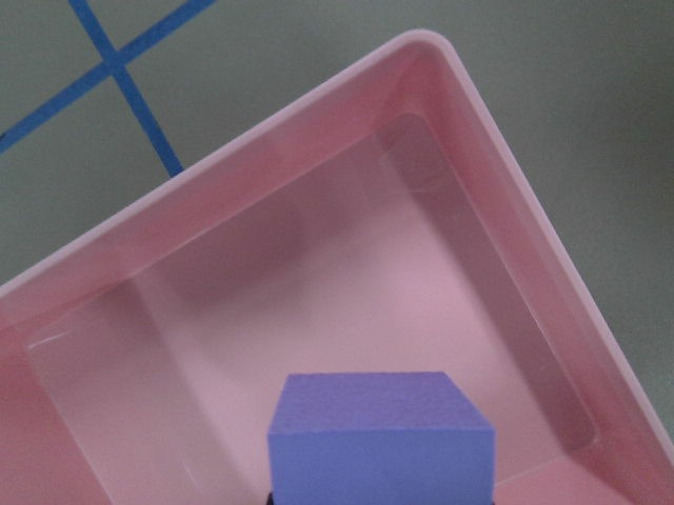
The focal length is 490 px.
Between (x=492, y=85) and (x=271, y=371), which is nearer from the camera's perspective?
(x=492, y=85)

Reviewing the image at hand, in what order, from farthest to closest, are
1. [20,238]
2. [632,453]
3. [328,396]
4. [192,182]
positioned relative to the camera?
[20,238] → [632,453] → [192,182] → [328,396]

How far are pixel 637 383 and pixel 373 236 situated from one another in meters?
0.15

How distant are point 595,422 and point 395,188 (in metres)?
0.18

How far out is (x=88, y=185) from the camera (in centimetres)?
31.3

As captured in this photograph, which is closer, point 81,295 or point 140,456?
point 81,295

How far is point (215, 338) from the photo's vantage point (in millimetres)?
309

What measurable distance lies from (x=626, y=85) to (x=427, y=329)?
6.84 inches

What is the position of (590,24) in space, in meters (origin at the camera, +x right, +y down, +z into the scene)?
(0.137, -0.123, 0.263)

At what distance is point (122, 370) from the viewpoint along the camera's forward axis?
0.32 meters

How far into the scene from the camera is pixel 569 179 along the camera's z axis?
0.894ft

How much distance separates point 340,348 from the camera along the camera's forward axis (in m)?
0.30

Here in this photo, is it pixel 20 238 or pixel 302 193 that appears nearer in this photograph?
pixel 302 193

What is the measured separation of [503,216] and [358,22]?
0.14 m

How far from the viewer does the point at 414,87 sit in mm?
236

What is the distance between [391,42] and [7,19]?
273mm

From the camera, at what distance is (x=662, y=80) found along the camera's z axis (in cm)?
26.0

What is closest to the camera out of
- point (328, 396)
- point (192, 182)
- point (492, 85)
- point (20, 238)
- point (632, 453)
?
point (328, 396)

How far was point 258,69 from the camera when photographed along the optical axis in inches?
11.43

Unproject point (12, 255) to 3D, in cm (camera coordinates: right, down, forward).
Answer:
(-21.9, 0.3, 32.7)

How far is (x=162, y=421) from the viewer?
1.052 feet

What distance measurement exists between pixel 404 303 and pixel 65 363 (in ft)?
0.76

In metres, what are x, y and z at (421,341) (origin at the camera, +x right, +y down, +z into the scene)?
(0.050, 0.054, 0.290)
